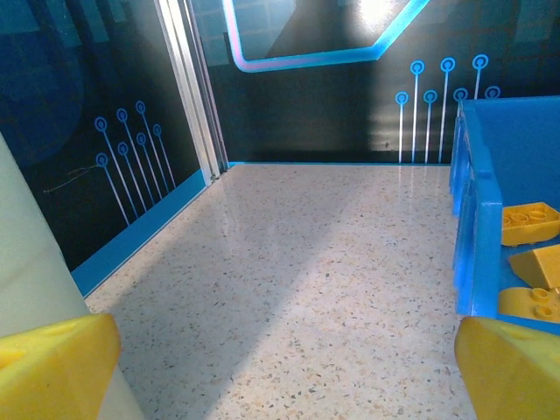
Compute the depth of pixel (361, 22) in camera coordinates. Reply in plain English.
I'd estimate 0.448m.
Compute the depth of pixel (43, 212) in camera coordinates. Reply in plain English.
I'd estimate 0.363m.
Compute the depth of pixel (487, 36) in camera coordinates. Reply in plain English.
I'd estimate 0.408m.
Compute the depth of pixel (15, 276) in camera coordinates. Reply in plain English.
I'd estimate 0.113m.
Compute the depth of pixel (164, 31) in camera coordinates. Reply in plain English.
I'd estimate 0.502m.
